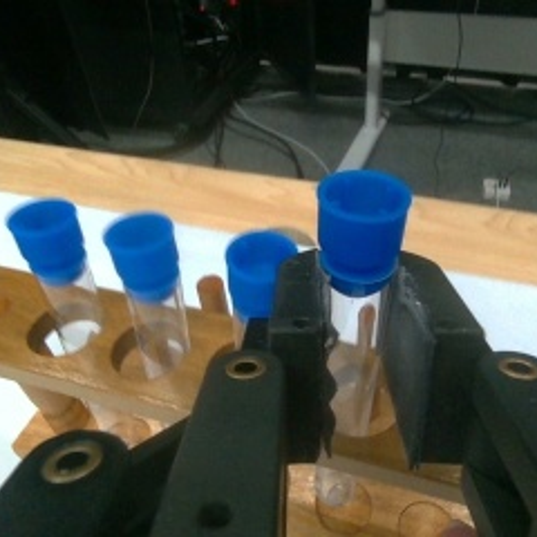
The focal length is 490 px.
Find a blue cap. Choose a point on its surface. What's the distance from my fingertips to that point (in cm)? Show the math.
Where the fingertips would meet: at (344, 296), depth ≈ 11.2 cm
Blue cap: at (363, 195), depth ≈ 7.6 cm
Forward = object depth - fingertip depth = 7.6 - 11.2 = -3.6 cm
Right of the fingertips ≈ 0.0 cm
Down from the fingertips ≈ -1.8 cm
Distance = sqrt(forward^2 + right^2 + down^2) = sqrt((-3.6)^2 + 0.0^2 + (-1.8)^2) = 4.0 cm
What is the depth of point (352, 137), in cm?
166.2
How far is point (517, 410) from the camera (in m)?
0.06
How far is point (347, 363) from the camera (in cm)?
8.8
